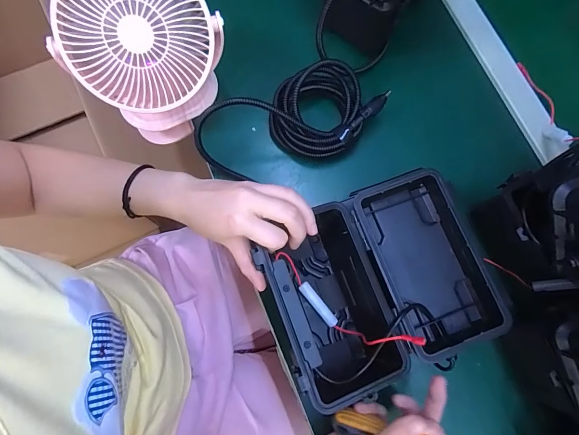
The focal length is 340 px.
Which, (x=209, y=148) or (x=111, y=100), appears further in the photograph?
(x=209, y=148)

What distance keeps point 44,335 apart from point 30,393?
0.033m

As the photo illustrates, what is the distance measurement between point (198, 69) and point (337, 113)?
18.7 cm

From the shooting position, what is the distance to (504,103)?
468 mm

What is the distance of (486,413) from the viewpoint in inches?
14.92

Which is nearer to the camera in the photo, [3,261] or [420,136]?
[3,261]

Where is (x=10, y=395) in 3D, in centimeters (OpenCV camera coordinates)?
(-15.3, 9.7, 18.7)

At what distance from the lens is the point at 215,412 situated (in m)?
0.468

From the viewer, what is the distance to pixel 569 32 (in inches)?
30.01

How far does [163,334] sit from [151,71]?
0.308 metres

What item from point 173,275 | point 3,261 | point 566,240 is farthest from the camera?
point 173,275

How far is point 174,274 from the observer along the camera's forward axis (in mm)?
520

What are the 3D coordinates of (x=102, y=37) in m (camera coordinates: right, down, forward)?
(-0.186, -0.179, 0.341)

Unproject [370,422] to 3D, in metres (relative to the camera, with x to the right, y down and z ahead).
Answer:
(0.077, 0.196, 0.327)

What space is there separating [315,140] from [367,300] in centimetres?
19.4

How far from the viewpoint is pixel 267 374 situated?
1.777 ft

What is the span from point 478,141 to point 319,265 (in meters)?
0.323

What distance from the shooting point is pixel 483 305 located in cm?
35.8

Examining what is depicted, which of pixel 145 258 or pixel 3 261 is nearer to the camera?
pixel 3 261

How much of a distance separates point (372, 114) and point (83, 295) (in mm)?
353

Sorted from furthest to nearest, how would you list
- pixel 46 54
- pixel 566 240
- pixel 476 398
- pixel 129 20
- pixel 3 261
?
pixel 46 54 > pixel 476 398 > pixel 129 20 > pixel 566 240 > pixel 3 261

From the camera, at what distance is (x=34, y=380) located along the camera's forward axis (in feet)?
0.660

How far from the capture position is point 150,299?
1.497ft
